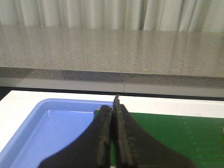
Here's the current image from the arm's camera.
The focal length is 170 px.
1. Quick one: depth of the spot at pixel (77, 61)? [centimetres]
64.5 centimetres
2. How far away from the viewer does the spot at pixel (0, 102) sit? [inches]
22.1 inches
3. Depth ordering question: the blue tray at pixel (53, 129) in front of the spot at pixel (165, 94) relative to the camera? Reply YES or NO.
YES
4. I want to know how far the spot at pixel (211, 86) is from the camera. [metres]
0.574 metres
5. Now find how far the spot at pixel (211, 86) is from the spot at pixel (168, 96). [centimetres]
13.8 centimetres
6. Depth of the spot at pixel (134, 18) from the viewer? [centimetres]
109.3 centimetres
